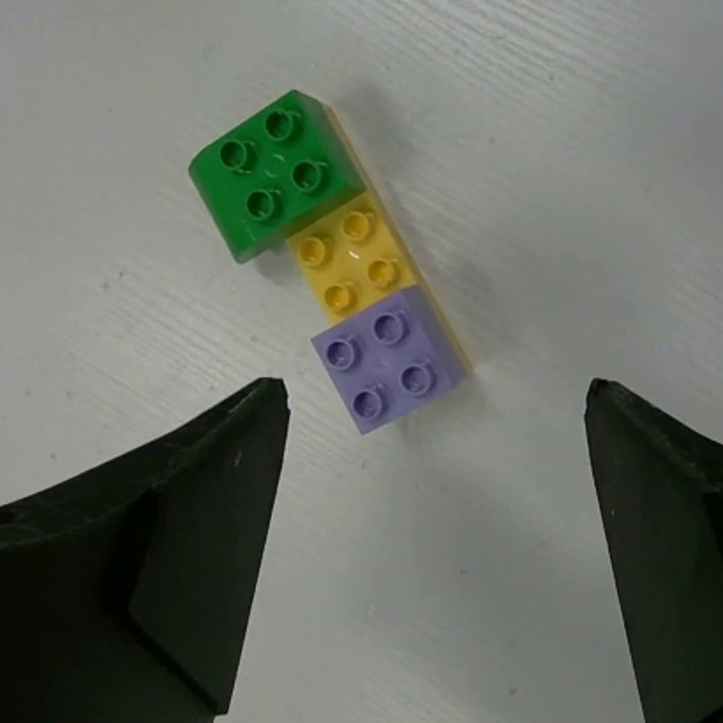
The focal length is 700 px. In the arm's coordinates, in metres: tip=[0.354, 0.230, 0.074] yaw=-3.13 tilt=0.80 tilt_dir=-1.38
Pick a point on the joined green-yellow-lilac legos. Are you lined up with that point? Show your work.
Joined green-yellow-lilac legos: at (339, 256)
Going straight down, the gripper lands at: (478, 347)
Offset right in the picture ≈ -0.042 m
Offset up in the picture ≈ 0.029 m
Picture right, in the arm's axes = (cos(yaw), sin(yaw)) = (cos(-3.13), sin(-3.13)) = (-1.000, -0.012)
Picture up, in the arm's axes = (-sin(yaw), cos(yaw)) = (0.012, -1.000)
Move = offset right × picture right + offset up × picture up = -0.042 × (-1.000, -0.012) + 0.029 × (0.012, -1.000) = (0.042, -0.028) m
Target = tip + move = (0.354, 0.230) + (0.042, -0.028) = (0.396, 0.202) m
Length of the move = √(0.042² + (-0.028)²) = 0.050 m
Lined up (within 0.02 m)? 0.050 ≥ 0.02, so no
